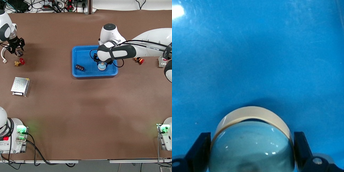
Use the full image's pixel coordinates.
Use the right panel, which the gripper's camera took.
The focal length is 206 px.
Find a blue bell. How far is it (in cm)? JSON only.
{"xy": [252, 152], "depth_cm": 12.0}
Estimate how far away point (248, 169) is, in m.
0.12
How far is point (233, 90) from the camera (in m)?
0.16
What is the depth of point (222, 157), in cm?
12.2
